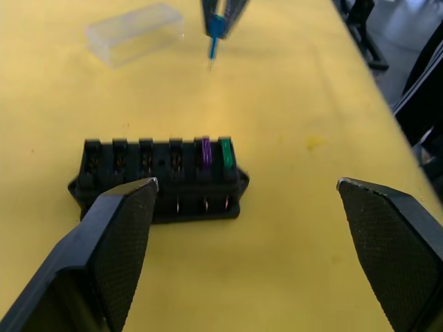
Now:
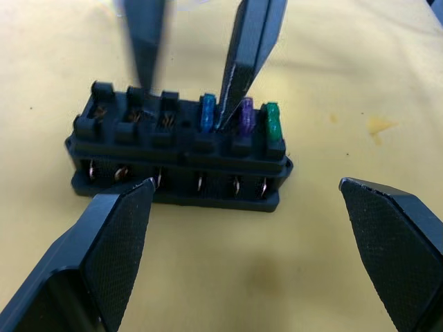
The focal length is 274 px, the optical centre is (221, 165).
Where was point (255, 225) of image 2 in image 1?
[225, 229]
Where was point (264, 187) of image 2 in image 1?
[227, 202]
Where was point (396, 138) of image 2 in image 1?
[327, 151]
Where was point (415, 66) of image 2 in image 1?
[339, 91]
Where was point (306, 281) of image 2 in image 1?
[265, 266]
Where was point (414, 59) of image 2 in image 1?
[339, 85]
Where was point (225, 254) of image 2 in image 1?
[204, 253]
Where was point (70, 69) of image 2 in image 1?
[57, 115]
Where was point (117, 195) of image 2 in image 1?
on the gripper
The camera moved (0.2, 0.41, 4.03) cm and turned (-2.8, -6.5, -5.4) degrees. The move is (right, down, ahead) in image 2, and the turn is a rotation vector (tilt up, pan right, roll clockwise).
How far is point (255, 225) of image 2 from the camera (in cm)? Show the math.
Same point in image 1: (225, 229)
Lens distortion: small
Without the rotation = (225, 229) rotated by (2.8, 6.5, 5.4) degrees = (251, 217)
Parallax in y = 217 - 225 = -8 px, too small to triangulate
Depth: about 12.9 cm
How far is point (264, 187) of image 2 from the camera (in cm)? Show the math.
Same point in image 1: (227, 202)
Lens distortion: small
Without the rotation = (227, 202) rotated by (2.8, 6.5, 5.4) degrees = (255, 191)
Parallax in x = 255 - 264 = -9 px, too small to triangulate
Depth: about 12.3 cm
